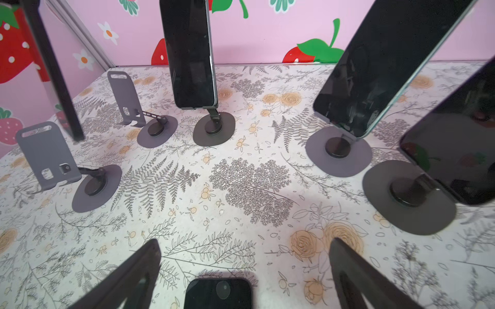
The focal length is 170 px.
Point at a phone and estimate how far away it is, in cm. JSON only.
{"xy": [404, 29], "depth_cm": 15.7}
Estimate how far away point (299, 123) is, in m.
0.30
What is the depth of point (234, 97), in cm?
37.3
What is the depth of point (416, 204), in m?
0.19
